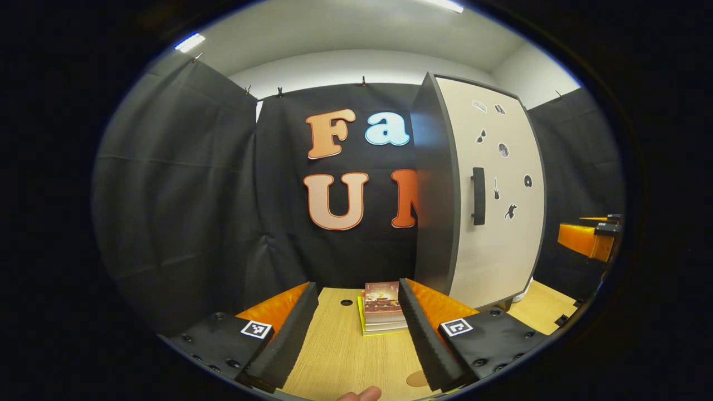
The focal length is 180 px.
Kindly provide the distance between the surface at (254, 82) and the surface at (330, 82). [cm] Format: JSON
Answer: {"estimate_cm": 62.4}
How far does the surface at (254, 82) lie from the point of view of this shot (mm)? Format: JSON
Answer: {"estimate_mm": 895}
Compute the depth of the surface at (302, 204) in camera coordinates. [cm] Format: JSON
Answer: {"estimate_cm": 91.3}
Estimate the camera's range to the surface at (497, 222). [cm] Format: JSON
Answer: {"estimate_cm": 34.3}
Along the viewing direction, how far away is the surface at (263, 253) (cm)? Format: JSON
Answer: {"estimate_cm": 80.5}
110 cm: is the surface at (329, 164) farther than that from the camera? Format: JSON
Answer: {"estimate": false}
